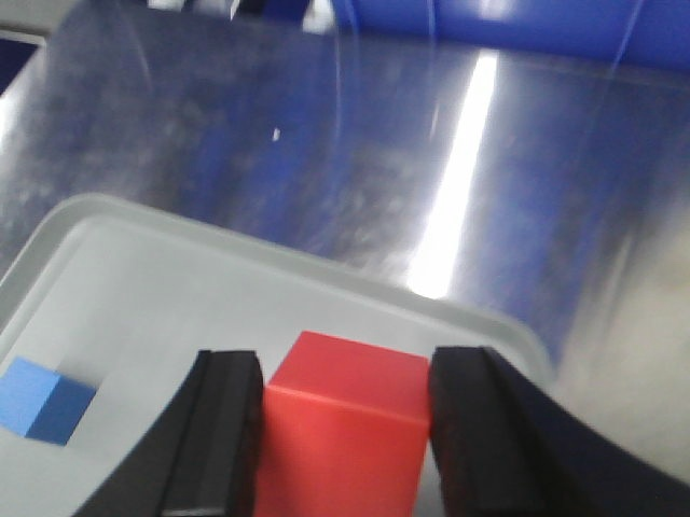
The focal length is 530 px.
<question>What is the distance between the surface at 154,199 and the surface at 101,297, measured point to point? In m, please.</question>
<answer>Roughly 0.084 m.</answer>
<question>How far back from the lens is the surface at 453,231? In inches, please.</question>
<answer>Roughly 14.2 in.</answer>
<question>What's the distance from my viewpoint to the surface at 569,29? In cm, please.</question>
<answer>40.5 cm.</answer>
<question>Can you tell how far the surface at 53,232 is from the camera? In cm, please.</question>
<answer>I'd say 42.6 cm.</answer>
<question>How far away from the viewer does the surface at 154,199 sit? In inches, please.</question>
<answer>It's about 16.5 in away.</answer>
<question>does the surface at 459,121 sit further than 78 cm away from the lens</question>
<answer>no</answer>
